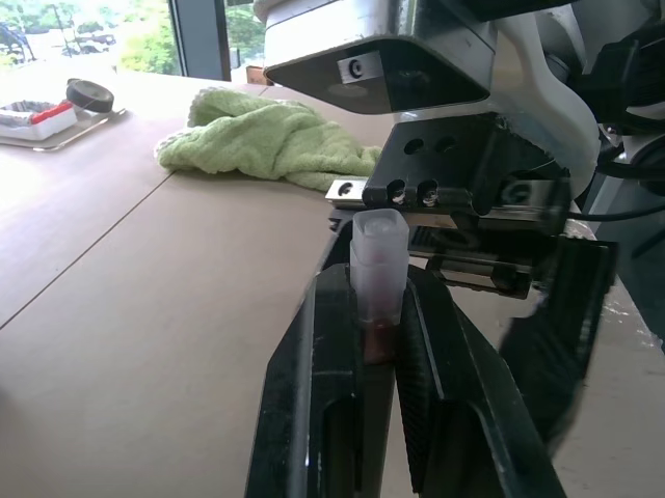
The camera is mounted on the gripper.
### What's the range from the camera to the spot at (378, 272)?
~7.6cm

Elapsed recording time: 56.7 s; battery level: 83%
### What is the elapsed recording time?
56.7 s

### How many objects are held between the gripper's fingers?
One

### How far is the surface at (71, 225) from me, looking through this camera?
~31.4cm

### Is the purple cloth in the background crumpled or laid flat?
The cloth is crumpled, but it is light green, not purple.

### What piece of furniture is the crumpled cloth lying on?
Table

